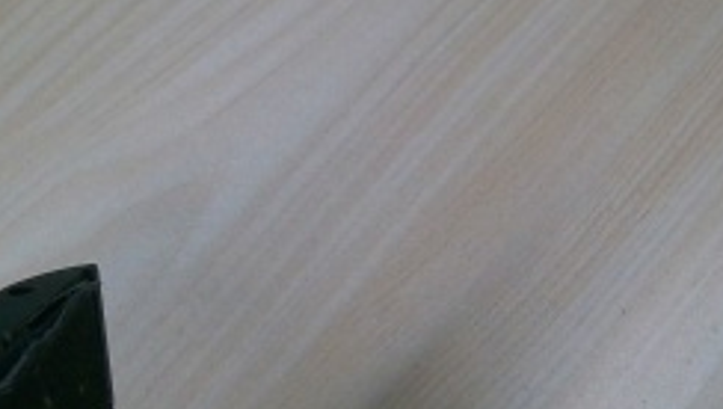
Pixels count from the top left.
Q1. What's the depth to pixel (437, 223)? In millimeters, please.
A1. 175 millimeters

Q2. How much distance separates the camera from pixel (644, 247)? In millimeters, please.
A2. 176 millimeters

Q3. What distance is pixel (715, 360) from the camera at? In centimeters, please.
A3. 16.6 centimeters

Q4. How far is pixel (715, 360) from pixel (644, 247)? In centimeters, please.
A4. 3.4 centimeters

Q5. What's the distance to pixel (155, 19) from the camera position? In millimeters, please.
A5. 194 millimeters

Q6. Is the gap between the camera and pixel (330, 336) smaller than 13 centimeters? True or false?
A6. false

